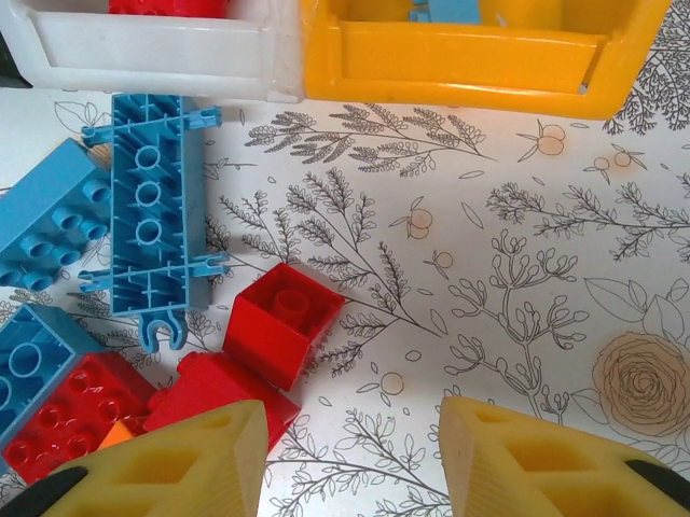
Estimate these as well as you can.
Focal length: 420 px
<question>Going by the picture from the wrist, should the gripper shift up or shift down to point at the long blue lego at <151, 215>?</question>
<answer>up</answer>
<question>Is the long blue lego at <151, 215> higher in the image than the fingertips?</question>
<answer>yes</answer>
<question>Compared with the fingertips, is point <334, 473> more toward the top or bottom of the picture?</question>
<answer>bottom</answer>
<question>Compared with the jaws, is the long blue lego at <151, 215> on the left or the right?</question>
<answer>left</answer>
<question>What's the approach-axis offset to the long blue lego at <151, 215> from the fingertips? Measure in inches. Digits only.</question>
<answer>3.8</answer>
